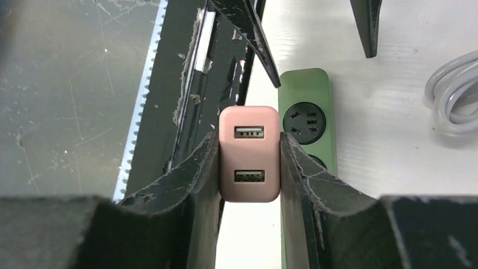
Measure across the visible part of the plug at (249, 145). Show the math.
Real size ≈ 3.9 cm
Endpoints: (249, 106), (249, 202)
Size in pixels = 202 - 106 = 96 px
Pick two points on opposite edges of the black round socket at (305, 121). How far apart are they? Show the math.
Real size ≈ 3.5 cm
Endpoints: (289, 108), (321, 135)
Size in pixels = √((321 - 289)² + (135 - 108)²) = 42 px
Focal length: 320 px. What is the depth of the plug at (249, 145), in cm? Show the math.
Depth = focal length · real size / size in pixels = 320 · 3.9 / 96 = 13.0 cm
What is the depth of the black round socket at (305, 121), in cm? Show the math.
Depth = focal length · real size / size in pixels = 320 · 3.5 / 42 = 26.7 cm
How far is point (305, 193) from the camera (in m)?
0.08
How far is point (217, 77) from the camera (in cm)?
34.2
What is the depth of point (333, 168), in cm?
26.0
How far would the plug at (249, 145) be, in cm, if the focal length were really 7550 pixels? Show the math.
Depth = focal length · real size / size in pixels = 7550 · 3.9 / 96 = 306.7 cm
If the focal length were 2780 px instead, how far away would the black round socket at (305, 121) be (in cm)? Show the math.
Depth = focal length · real size / size in pixels = 2780 · 3.5 / 42 = 231.7 cm
